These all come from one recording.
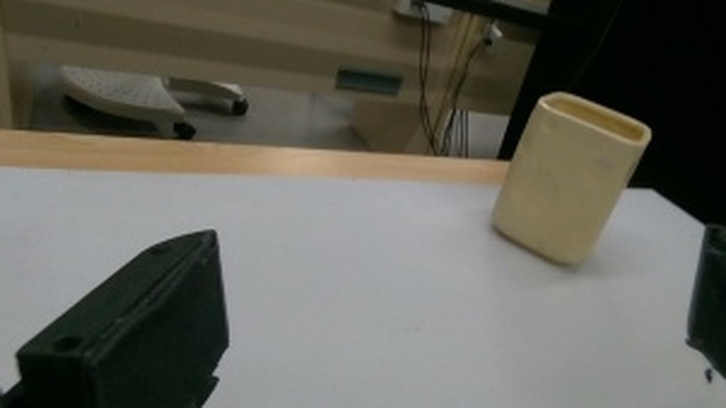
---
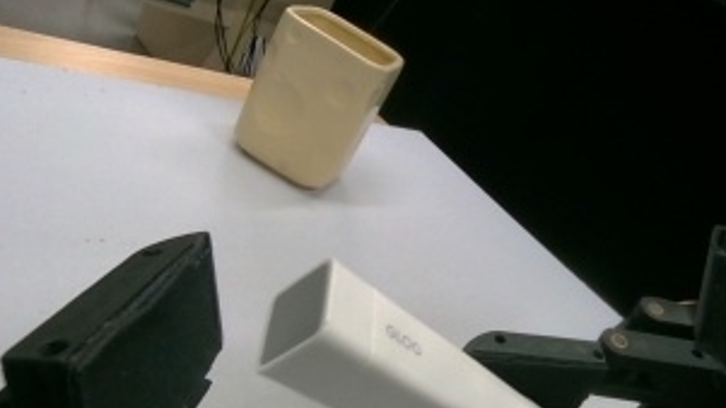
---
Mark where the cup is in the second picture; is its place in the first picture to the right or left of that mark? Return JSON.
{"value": "right"}
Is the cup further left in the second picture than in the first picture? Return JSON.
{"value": "yes"}
